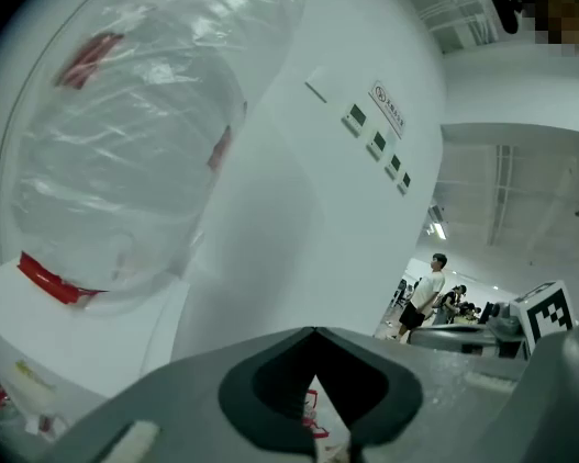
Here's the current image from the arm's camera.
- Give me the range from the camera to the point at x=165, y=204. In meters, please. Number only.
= 0.149
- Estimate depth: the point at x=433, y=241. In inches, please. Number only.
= 139.3
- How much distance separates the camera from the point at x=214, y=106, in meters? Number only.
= 0.138
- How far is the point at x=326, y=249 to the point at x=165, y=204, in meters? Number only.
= 0.422
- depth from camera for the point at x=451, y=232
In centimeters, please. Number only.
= 313.9
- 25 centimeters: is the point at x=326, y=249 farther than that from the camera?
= yes
